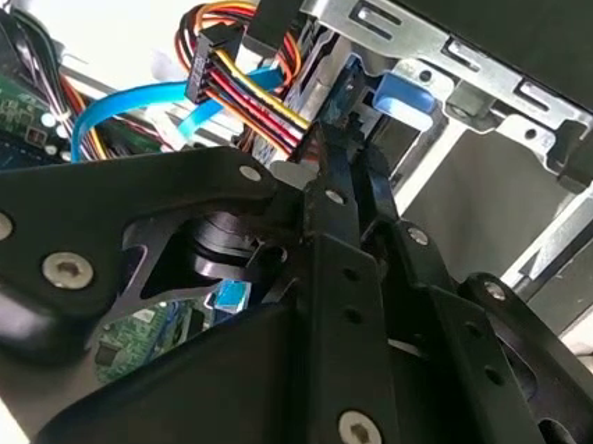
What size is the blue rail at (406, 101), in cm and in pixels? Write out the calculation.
Real span ≈ 1.6 cm
Edges: (377, 87), (431, 113)
Span in the image = √((431 - 377)² + (113 - 87)²) = 60 px
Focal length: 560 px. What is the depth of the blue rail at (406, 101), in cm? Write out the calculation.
Depth = focal length × real span / span in the image = 560 × 1.6 / 60 = 14.9 cm
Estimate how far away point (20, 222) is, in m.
0.073
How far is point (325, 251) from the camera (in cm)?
9.4
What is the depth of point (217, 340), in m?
0.076
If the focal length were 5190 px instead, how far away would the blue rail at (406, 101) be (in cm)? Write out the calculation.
Depth = focal length × real span / span in the image = 5190 × 1.6 / 60 = 138.4 cm
